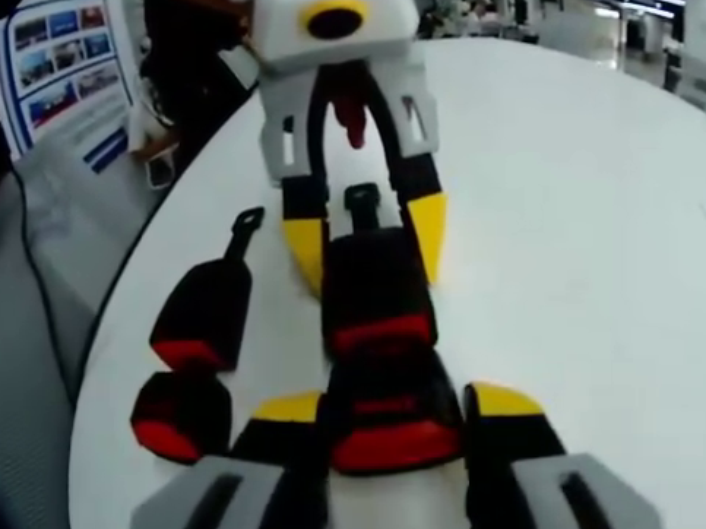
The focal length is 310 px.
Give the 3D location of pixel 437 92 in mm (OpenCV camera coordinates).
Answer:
(137, -290, 448)

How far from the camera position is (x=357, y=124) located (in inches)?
7.55

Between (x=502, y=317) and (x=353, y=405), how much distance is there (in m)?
0.091

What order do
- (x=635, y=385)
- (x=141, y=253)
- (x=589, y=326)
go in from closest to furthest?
(x=635, y=385) → (x=589, y=326) → (x=141, y=253)

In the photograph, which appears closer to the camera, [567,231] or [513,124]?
[567,231]

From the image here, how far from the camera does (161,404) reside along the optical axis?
0.113 meters

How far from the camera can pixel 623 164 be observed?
8.59 inches

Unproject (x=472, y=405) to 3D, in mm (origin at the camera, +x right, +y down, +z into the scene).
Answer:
(41, 50, 95)

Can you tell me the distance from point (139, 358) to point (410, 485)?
19.3cm

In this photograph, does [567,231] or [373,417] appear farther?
[567,231]

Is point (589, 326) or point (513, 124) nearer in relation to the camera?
point (589, 326)

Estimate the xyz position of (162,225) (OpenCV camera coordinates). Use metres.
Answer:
(-0.221, -0.042, 0.306)

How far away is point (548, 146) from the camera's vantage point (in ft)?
0.855

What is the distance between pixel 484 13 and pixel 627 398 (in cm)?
566.3

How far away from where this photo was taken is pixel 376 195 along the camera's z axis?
0.764 feet

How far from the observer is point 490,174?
0.789 ft

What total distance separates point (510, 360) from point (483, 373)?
16 millimetres

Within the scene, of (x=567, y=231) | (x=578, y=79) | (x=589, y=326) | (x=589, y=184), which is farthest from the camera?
(x=578, y=79)

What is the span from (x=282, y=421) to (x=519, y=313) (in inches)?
4.98

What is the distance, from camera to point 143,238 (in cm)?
29.8

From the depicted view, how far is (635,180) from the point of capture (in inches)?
7.74

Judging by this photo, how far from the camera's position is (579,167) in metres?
0.226

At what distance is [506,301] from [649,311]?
9.6cm
